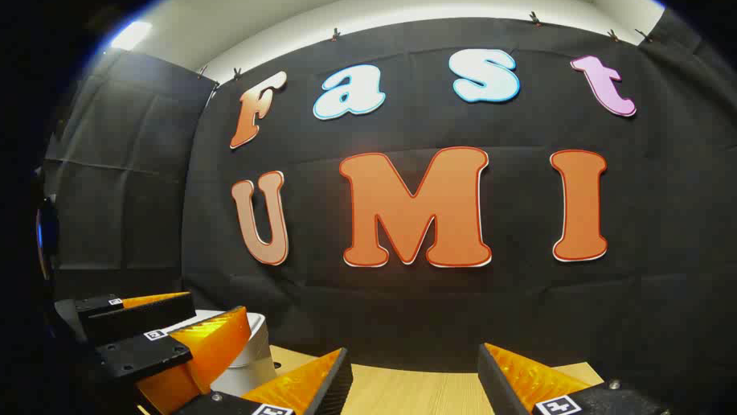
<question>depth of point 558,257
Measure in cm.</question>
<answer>Looks like 44.7 cm.</answer>
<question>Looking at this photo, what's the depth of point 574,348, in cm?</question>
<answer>40.7 cm from the camera.</answer>
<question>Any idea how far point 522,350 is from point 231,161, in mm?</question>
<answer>Close to 1137 mm.</answer>
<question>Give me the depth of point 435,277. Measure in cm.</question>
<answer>Maybe 54.8 cm.</answer>
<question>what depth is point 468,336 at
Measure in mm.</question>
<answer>About 519 mm from the camera.</answer>
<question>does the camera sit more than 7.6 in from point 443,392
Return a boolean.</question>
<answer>true</answer>
